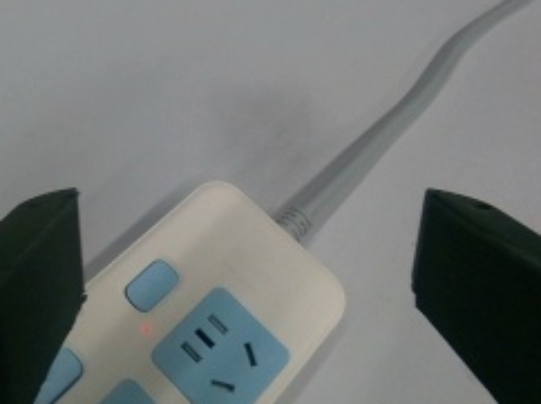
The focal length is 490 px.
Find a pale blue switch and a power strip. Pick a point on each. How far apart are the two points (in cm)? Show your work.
Pale blue switch: pixel (155, 282), depth ≈ 16.5 cm
Power strip: pixel (213, 311), depth ≈ 16.4 cm
Gap in the image plane ≈ 2.2 cm
Depth gap = 16.5 − 16.4 = 0.1 cm
Total distance = √(gap in the image plane² + depth gap²) = √(2.2² + 0.1²) = 2.2 cm
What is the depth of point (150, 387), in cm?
15.0
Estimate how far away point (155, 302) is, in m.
0.162
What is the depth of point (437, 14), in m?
0.291
